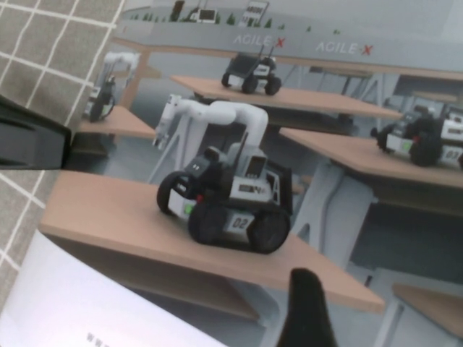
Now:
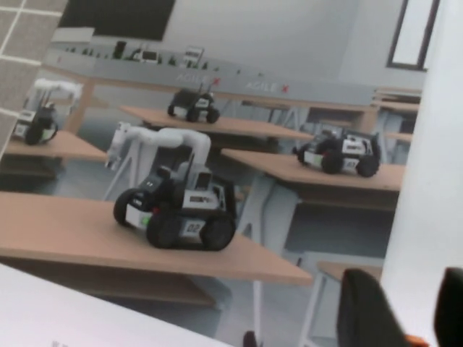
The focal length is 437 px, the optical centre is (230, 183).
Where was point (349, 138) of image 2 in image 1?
[452, 118]
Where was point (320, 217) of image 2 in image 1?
[402, 224]
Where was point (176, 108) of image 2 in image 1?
[231, 76]
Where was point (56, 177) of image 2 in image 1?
[108, 155]
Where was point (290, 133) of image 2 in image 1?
[370, 109]
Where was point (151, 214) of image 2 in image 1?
[195, 202]
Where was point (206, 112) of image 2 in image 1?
[265, 81]
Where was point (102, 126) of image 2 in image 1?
[153, 99]
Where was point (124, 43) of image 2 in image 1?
[182, 3]
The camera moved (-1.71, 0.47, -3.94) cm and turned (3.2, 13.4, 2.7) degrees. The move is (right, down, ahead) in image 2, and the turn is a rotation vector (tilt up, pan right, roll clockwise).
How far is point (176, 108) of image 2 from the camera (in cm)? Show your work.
Match in image 1: (231, 76)
Lens distortion: small
Without the rotation = (231, 76) rotated by (-3.2, -13.4, -2.7) degrees = (123, 101)
Parallax in x = 123 - 176 = -53 px
Pixels from centre = 123 - 230 = -107 px
Depth = (focal length * move right - pixels from centre * move ahead) / parallax = (437 * (-1.71) - (-107) * (-3.94)) / (-53) = (-747.27 - 421.58) / (-53) = -1168.85 / (-53) = 22.1 cm
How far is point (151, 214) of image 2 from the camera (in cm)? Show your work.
Match in image 1: (195, 202)
Lens distortion: small
Without the rotation = (195, 202) rotated by (-3.2, -13.4, -2.7) degrees = (89, 232)
Parallax in x = 89 - 151 = -62 px
Pixels from centre = 89 - 230 = -141 px
Depth = (focal length * move right - pixels from centre * move ahead) / parallax = (437 * (-1.71) - (-141) * (-3.94)) / (-62) = (-747.27 - 555.54) / (-62) = -1302.81 / (-62) = 21.0 cm
